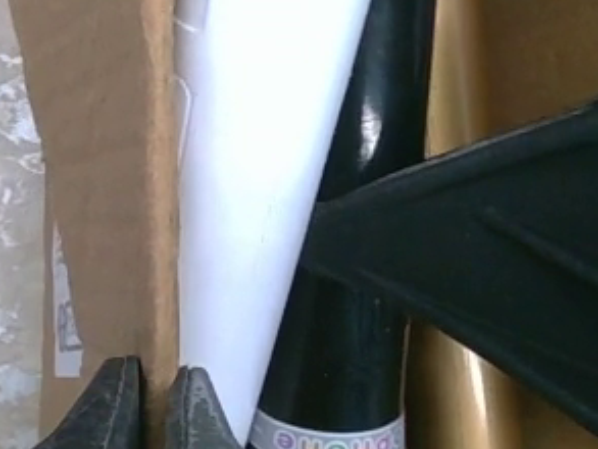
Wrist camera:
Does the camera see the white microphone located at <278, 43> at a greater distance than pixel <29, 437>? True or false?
False
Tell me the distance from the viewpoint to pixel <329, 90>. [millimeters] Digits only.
164
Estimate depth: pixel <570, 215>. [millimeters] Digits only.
159
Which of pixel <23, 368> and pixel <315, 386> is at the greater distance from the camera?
pixel <23, 368>
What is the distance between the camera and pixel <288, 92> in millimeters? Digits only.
157
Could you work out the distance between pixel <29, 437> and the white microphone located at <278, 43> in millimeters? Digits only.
185
